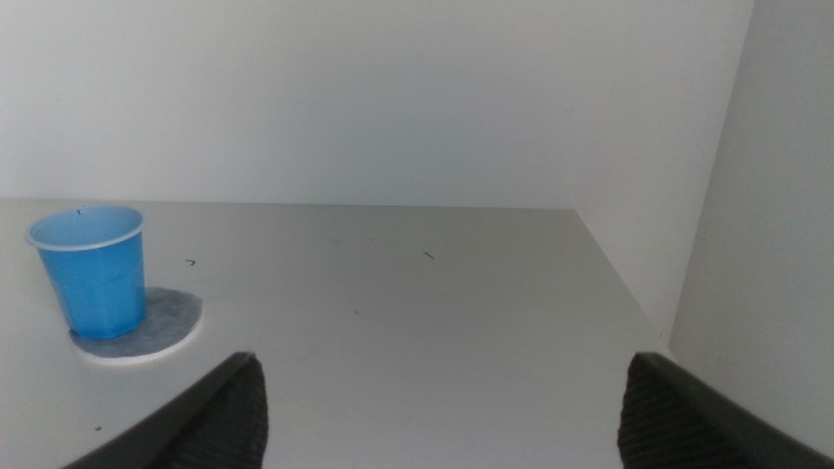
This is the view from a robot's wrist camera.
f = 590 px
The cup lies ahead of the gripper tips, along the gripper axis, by 0.28 meters.
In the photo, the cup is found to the left of the gripper.
